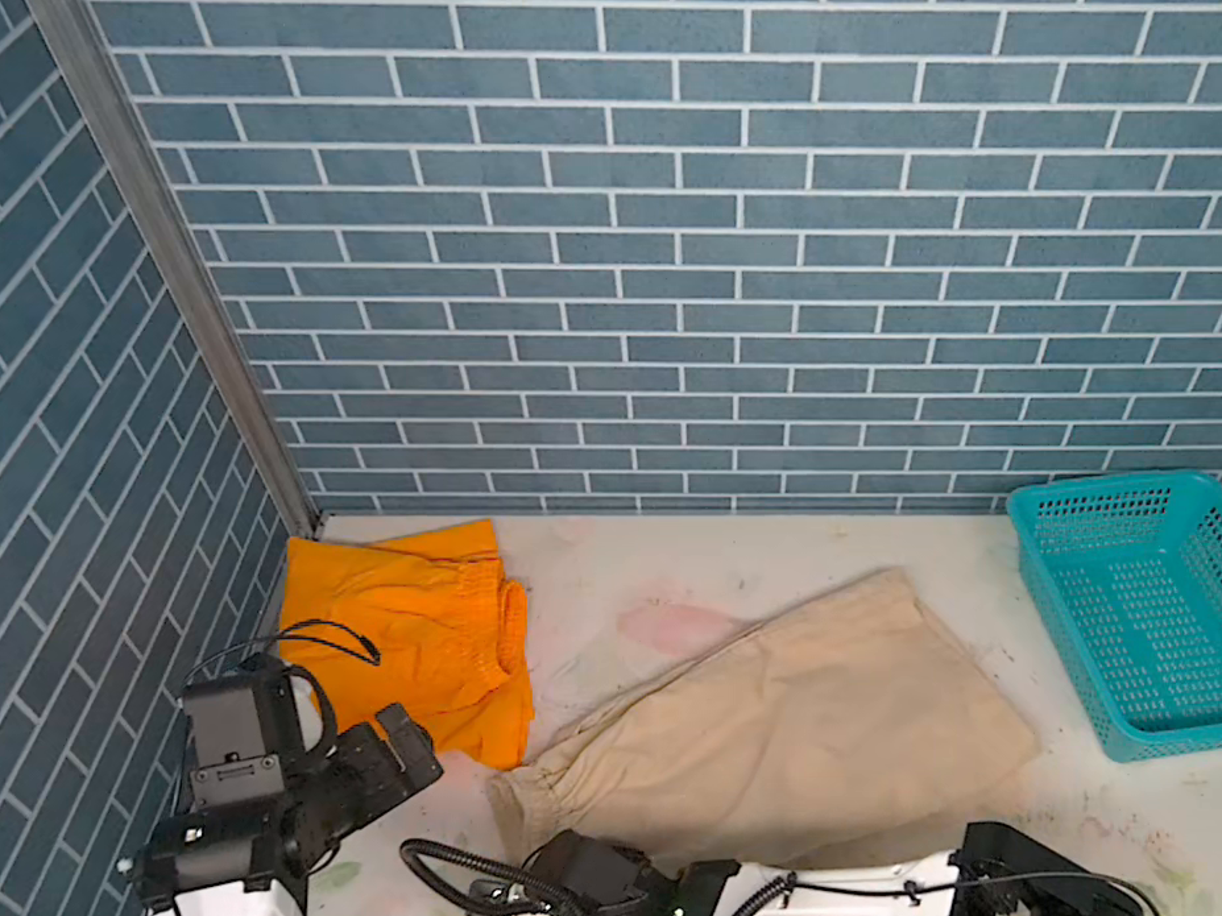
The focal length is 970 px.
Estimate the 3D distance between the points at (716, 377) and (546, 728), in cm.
44.2
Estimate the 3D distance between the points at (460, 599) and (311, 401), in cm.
30.8
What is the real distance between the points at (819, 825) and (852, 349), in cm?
52.7
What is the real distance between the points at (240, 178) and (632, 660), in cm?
62.7
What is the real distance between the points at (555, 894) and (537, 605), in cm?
55.3
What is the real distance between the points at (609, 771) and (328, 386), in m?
0.581
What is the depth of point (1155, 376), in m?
1.127
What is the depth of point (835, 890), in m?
0.592
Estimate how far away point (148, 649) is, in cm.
95.1
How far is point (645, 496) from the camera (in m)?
1.271
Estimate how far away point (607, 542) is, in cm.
123.8
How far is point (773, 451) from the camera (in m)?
1.212
